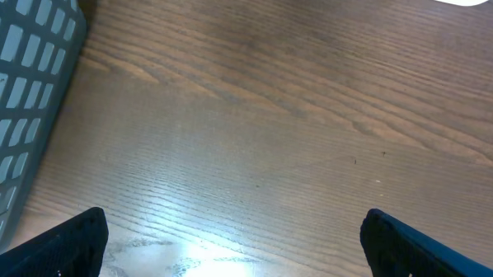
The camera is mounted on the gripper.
Prompt: to reach the grey plastic basket at pixel (x=26, y=25) the gripper should move how much each direction in its frame
Response: 15.7 centimetres left, then 5.5 centimetres up, then 14.6 centimetres forward

